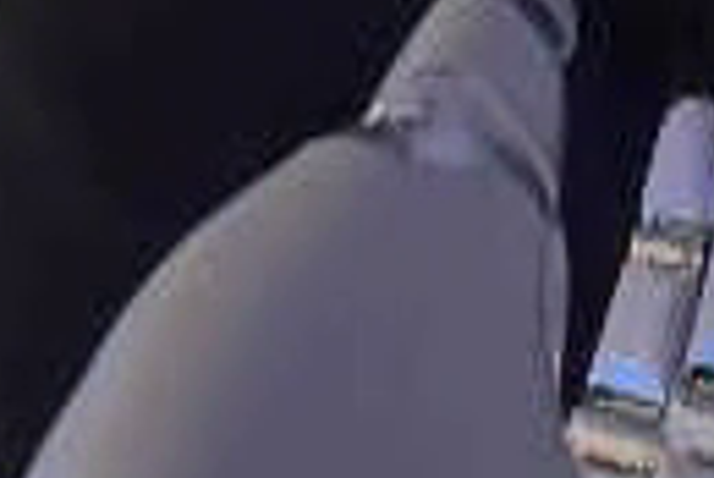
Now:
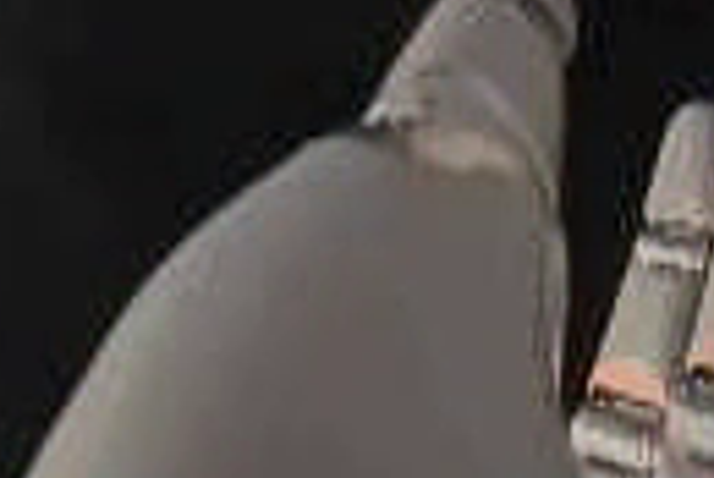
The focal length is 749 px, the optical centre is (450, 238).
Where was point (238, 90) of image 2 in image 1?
[281, 128]
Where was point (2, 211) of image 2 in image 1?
[43, 246]
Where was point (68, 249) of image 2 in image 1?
[110, 286]
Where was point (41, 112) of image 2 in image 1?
[81, 148]
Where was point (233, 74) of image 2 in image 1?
[275, 112]
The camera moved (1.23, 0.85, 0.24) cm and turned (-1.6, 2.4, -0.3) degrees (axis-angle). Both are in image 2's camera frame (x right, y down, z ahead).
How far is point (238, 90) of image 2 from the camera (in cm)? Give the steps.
Same point in image 1: (281, 128)
Lens distortion: too large to triangulate
Depth by eye ≈ 76.3 cm
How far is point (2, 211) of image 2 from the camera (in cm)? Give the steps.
Same point in image 1: (43, 246)
Lens distortion: too large to triangulate
Depth by eye ≈ 86.6 cm
